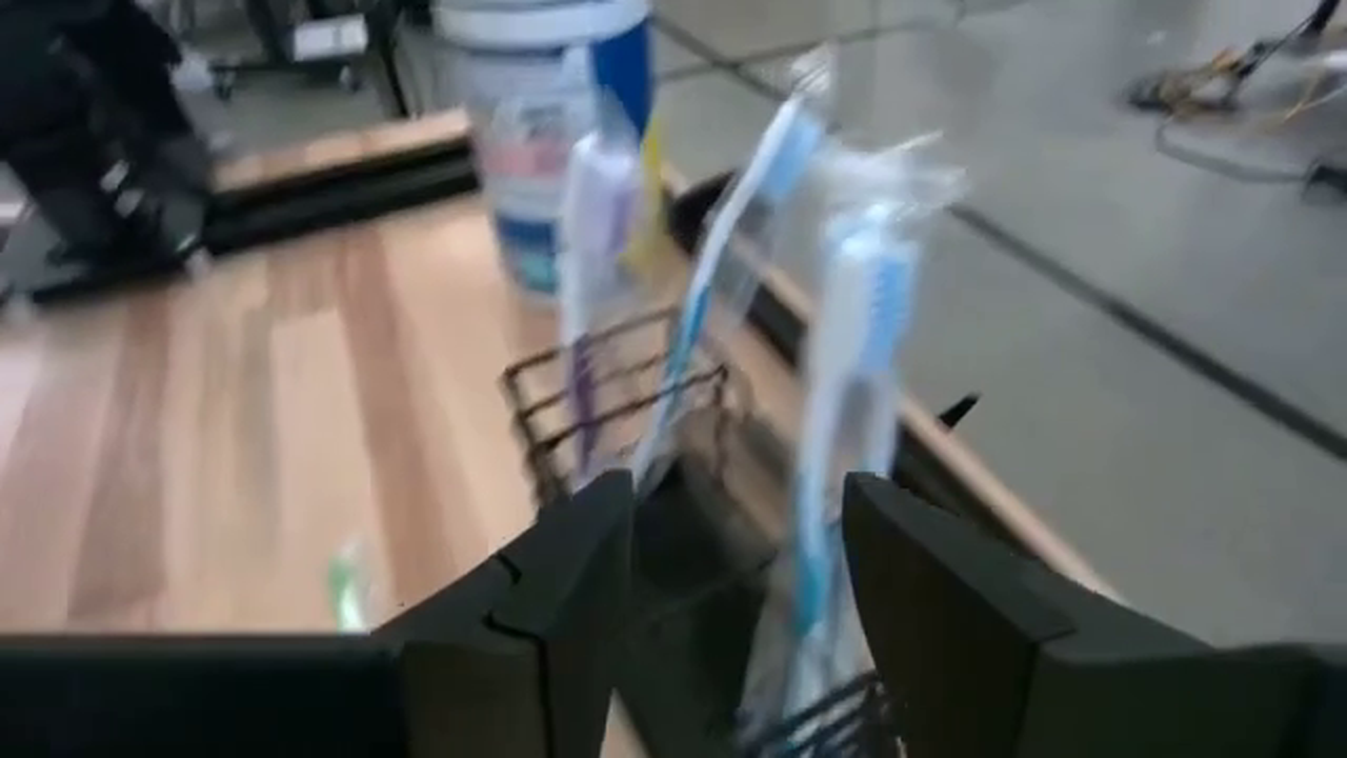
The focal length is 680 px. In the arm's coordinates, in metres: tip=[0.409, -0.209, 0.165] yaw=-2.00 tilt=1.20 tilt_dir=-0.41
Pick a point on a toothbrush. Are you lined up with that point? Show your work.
Toothbrush: pixel (792, 137)
Where the gripper would land if it went straight down: below the picture
Offset right in the picture ≈ 0.026 m
Offset up in the picture ≈ 0.138 m
Picture right, in the arm's axes = (cos(yaw), sin(yaw)) = (cos(-2.00), sin(-2.00)) = (-0.416, -0.909)
Picture up, in the arm's axes = (-sin(yaw), cos(yaw)) = (0.909, -0.416)
Move = offset right × picture right + offset up × picture up = 0.026 × (-0.416, -0.909) + 0.138 × (0.909, -0.416) = (0.115, -0.081) m
Goal = tip + move = (0.409, -0.209) + (0.115, -0.081) = (0.524, -0.290) m
Distance to move = √(0.115² + (-0.081)²) = 0.141 m
Lined up (within 0.02 m)? 0.141 ≥ 0.02, so no
